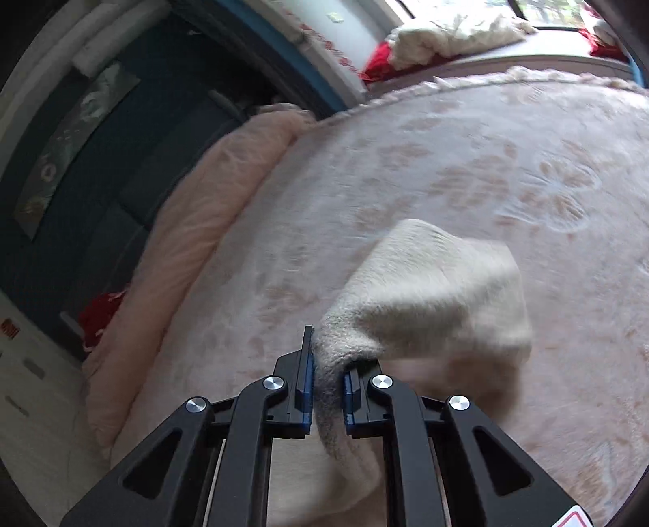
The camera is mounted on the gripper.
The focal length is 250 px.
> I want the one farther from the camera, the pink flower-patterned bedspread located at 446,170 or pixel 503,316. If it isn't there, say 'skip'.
the pink flower-patterned bedspread located at 446,170
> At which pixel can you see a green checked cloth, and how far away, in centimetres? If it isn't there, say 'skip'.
skip
